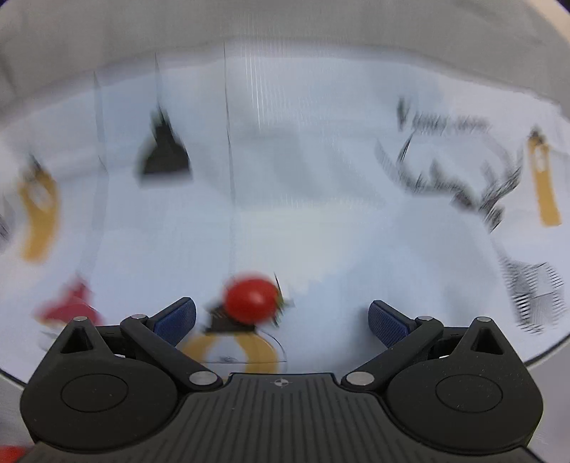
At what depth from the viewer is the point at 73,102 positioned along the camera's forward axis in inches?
7.47

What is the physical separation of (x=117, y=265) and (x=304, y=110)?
0.191 metres

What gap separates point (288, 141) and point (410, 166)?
0.102 m

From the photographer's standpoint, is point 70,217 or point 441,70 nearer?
point 70,217

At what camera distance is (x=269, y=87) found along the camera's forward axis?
209mm

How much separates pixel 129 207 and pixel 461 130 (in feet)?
1.030

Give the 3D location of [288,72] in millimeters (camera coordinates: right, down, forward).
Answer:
(5, -150, 208)

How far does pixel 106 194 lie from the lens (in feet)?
0.653

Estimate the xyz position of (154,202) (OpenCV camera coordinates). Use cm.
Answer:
(-10.0, -2.8, 19.1)

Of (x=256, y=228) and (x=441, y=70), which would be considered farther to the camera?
(x=441, y=70)

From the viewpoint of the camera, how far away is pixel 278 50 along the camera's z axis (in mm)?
203

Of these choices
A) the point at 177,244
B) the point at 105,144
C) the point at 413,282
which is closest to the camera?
the point at 413,282

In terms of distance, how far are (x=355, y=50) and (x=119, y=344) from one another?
0.290 metres

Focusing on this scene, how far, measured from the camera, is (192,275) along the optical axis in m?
0.148

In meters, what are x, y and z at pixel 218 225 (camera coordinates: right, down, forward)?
(-0.043, -0.009, 0.176)

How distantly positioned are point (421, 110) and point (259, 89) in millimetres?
160

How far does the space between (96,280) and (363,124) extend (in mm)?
244

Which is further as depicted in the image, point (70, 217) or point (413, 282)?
point (70, 217)

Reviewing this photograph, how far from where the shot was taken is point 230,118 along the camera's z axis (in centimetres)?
21.1

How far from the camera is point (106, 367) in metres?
0.052

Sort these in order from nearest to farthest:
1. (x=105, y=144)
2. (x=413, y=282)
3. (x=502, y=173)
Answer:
(x=413, y=282) < (x=502, y=173) < (x=105, y=144)

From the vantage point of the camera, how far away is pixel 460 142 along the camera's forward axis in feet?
0.662

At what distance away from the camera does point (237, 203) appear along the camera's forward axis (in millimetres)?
188
